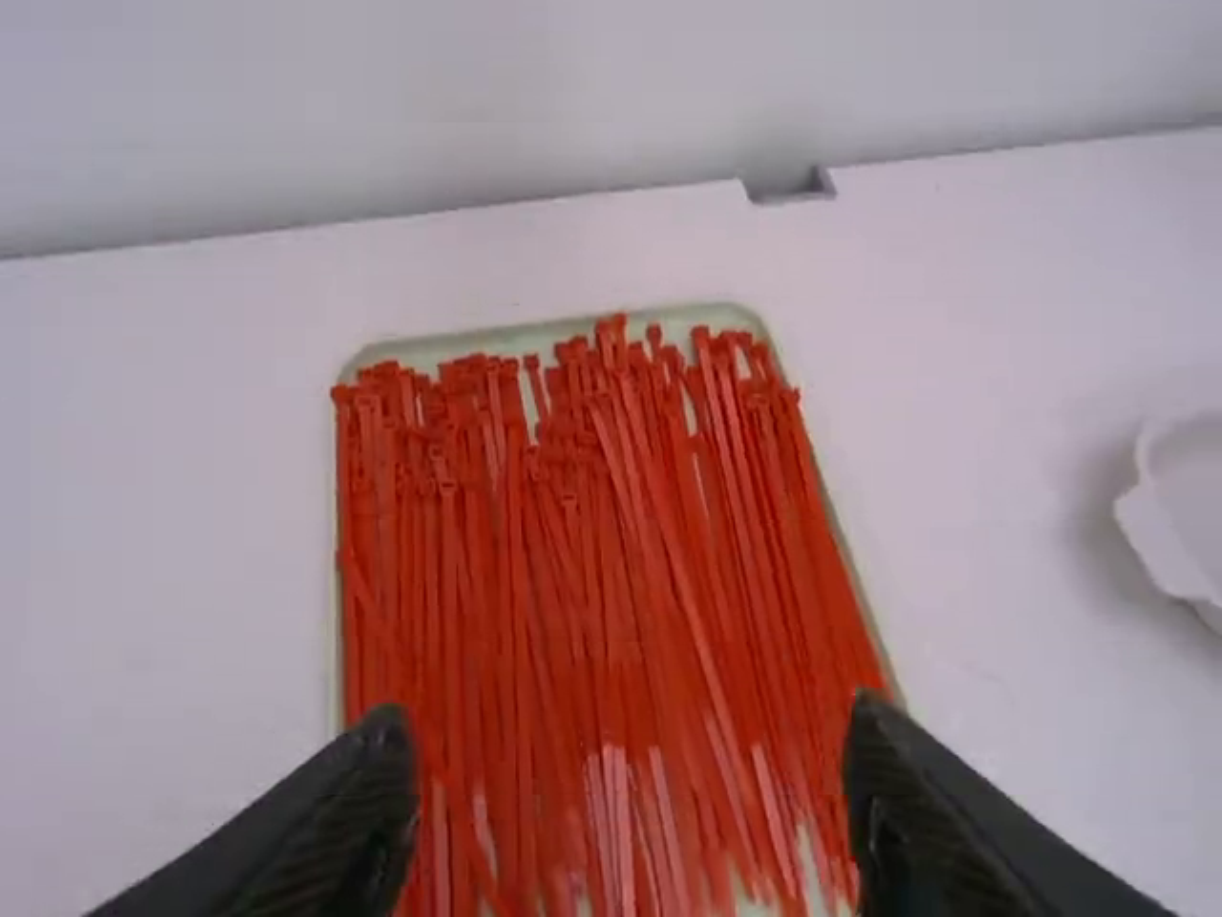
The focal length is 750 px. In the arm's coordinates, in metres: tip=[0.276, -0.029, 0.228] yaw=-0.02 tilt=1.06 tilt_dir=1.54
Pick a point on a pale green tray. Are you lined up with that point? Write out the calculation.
Pale green tray: pixel (352, 362)
Going straight down, the gripper lands at: (623, 901)
Error right in the image ≈ -0.162 m
Error up in the image ≈ 0.276 m
Image right, in the arm's axes = (cos(yaw), sin(yaw)) = (cos(-0.02), sin(-0.02)) = (1.000, -0.020)
Image up, in the arm's axes = (-sin(yaw), cos(yaw)) = (0.020, 1.000)
Move = error right · image right + error up · image up = -0.162 · (1.000, -0.020) + 0.276 · (0.020, 1.000) = (-0.156, 0.279) m
New position = tip + move = (0.276, -0.029) + (-0.156, 0.279) = (0.120, 0.250) m
Length of the move = √((-0.156)² + 0.279²) = 0.320 m
Lined up (within 0.02 m)? 0.320 ≥ 0.02, so no
